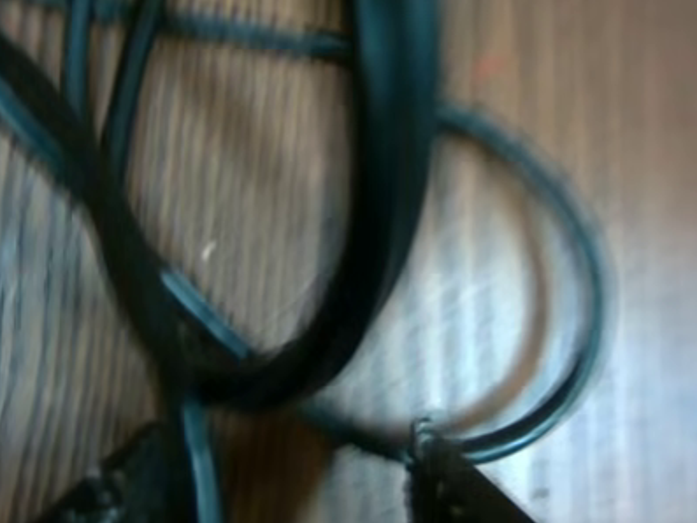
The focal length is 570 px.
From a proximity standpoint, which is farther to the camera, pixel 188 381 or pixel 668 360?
pixel 668 360

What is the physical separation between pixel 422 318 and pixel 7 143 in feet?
0.285

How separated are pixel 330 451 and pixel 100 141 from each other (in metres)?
0.074

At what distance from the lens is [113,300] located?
0.101 metres

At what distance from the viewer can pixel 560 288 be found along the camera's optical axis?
0.435 feet

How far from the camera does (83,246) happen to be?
10.1 cm

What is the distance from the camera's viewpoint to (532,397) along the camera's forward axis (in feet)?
0.420

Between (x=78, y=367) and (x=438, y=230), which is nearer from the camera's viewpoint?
(x=78, y=367)

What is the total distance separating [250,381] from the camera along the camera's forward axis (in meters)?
0.104

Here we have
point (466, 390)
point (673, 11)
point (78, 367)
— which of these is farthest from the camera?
point (673, 11)

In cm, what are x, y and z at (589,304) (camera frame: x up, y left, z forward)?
(-1.0, -5.4, 13.5)

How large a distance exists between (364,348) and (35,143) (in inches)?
2.89

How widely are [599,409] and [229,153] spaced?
0.099 metres

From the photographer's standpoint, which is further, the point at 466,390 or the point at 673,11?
the point at 673,11

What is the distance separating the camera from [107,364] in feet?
0.329

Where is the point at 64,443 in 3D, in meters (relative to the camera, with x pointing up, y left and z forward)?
(-0.032, 0.050, 0.097)

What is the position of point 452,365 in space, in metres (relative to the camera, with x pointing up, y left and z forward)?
(-0.022, -0.021, 0.123)

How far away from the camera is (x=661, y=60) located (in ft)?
0.484

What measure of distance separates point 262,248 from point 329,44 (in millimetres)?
45

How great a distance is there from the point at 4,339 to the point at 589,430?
0.122 metres

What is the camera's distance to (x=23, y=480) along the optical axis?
0.310ft

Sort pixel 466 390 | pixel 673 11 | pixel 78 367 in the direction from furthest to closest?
pixel 673 11 > pixel 466 390 > pixel 78 367

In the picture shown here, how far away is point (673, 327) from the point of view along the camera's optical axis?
0.465 ft
